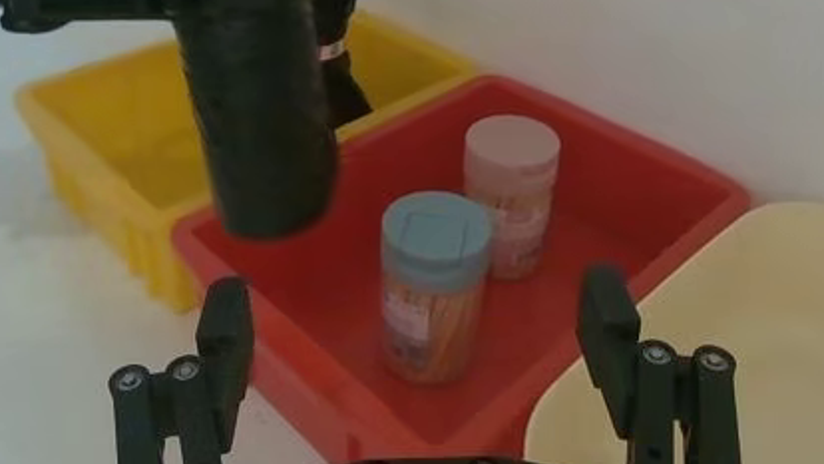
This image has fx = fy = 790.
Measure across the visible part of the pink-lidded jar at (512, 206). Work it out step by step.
Actual span ≈ 8.8 cm
Edges: (512, 116), (512, 277)
Apparent span = 277 − 116 = 161 px
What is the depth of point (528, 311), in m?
0.412
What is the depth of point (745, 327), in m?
0.392
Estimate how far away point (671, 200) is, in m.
0.419
